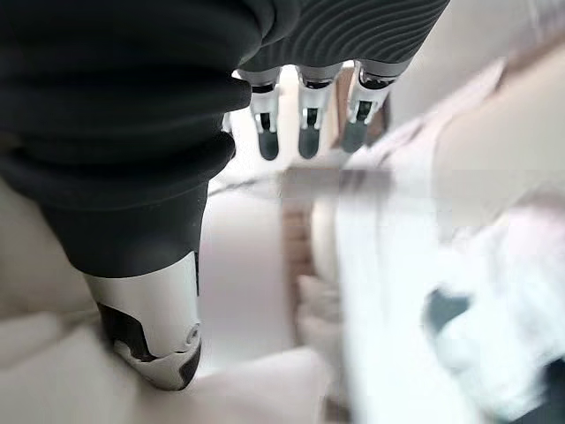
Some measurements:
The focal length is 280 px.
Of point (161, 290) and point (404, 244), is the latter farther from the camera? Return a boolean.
True
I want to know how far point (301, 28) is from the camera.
Approx. 8.5 cm.
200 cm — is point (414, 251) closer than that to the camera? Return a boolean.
True
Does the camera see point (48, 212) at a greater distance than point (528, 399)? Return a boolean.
False
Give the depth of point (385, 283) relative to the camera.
Approx. 98.5 cm.
